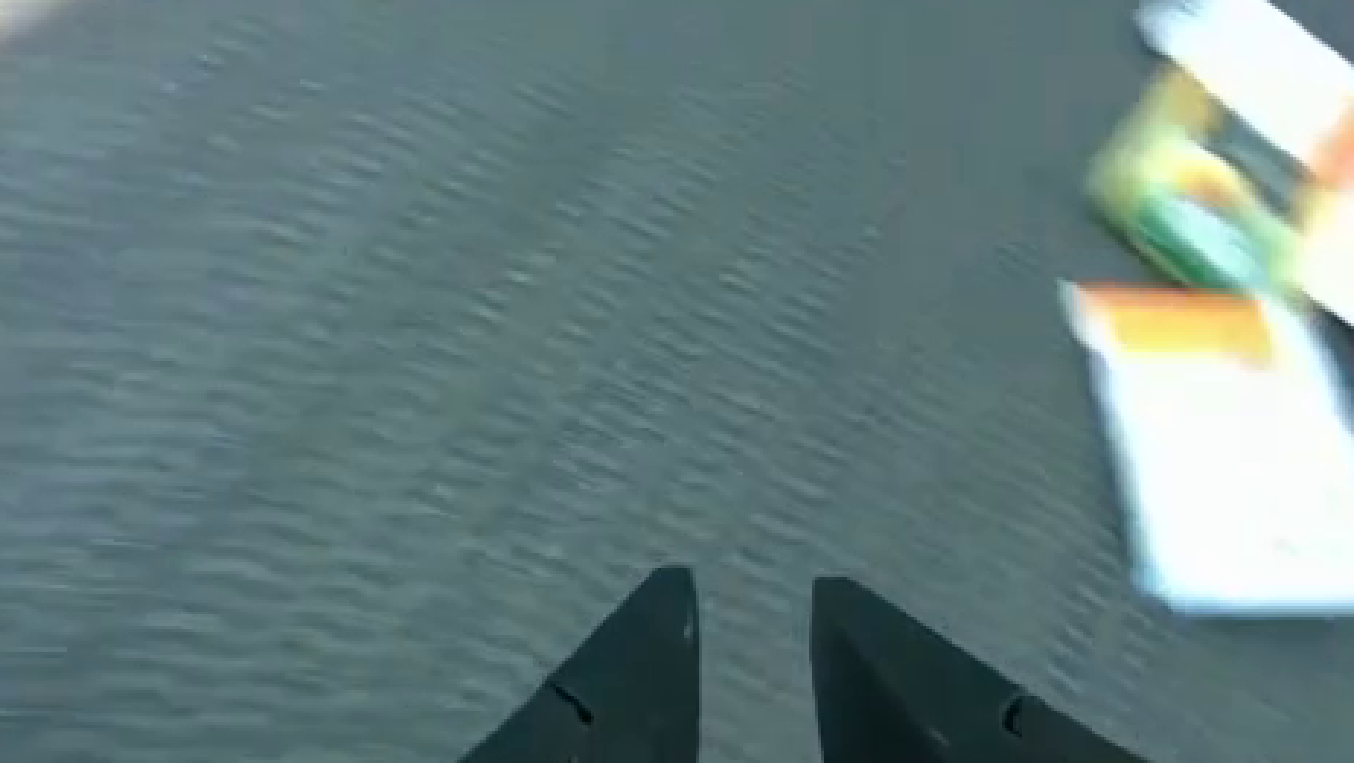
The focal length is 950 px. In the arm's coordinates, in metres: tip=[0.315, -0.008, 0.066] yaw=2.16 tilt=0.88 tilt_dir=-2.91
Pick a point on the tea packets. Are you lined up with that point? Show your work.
Tea packets: pixel (1256, 441)
Going straight down, the gripper lands at: (601, 709)
Error right in the image ≈ 0.160 m
Error up in the image ≈ 0.072 m
Image right, in the arm's axes = (cos(yaw), sin(yaw)) = (cos(2.16), sin(2.16)) = (-0.556, 0.831)
Image up, in the arm's axes = (-sin(yaw), cos(yaw)) = (-0.831, -0.556)
Move = error right * image right + error up * image up = 0.160 * (-0.556, 0.831) + 0.072 * (-0.831, -0.556) = (-0.149, 0.093) m
Goal = tip + move = (0.315, -0.008) + (-0.149, 0.093) = (0.166, 0.085) m
Length of the move = sqrt((-0.149)^2 + 0.093^2) = 0.176 m
Lined up (within 0.02 m)? 0.176 >= 0.02, so no
